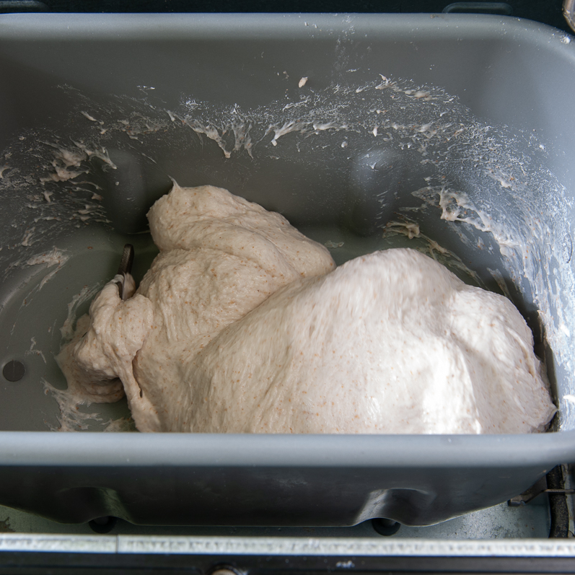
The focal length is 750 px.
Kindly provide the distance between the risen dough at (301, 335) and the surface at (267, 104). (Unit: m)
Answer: 0.078 m
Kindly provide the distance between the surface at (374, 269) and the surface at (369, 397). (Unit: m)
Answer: 0.038 m
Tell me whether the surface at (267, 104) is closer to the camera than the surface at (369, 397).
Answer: nope
